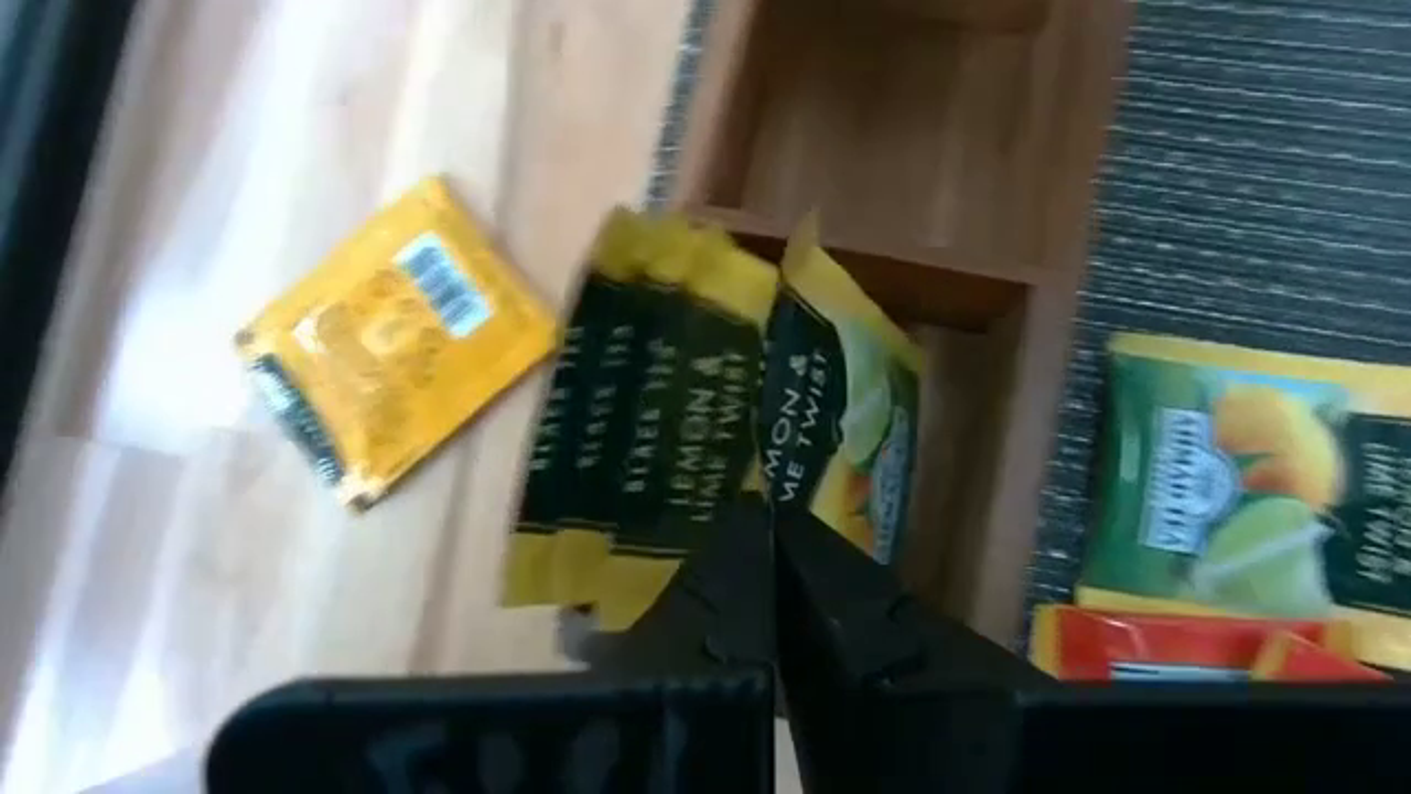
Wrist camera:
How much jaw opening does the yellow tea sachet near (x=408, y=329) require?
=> around 7.5 cm
